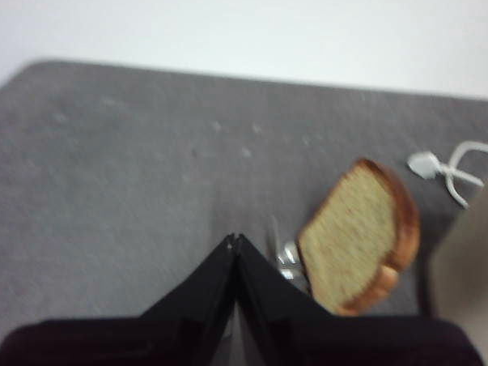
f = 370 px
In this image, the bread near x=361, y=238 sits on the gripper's right.
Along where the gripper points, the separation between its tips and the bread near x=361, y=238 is 15.3 cm.
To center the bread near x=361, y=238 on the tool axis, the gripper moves 10.0 cm right and 8.2 cm down.
